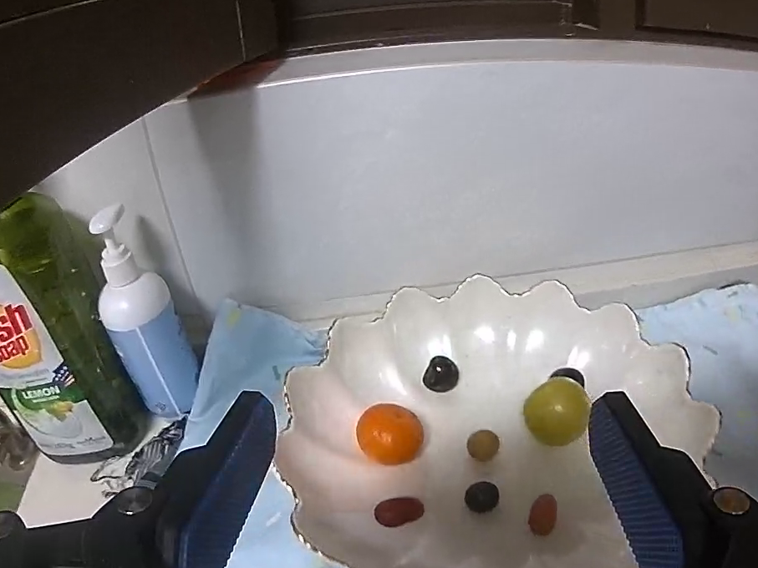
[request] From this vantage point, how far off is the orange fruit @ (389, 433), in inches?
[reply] 12.8 in
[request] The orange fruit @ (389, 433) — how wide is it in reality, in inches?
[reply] 1.8 in
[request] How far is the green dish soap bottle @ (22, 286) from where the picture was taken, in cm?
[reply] 25.6 cm
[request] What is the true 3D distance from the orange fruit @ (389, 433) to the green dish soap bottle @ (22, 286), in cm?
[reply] 26.6 cm
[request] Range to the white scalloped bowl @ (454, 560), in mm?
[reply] 271 mm
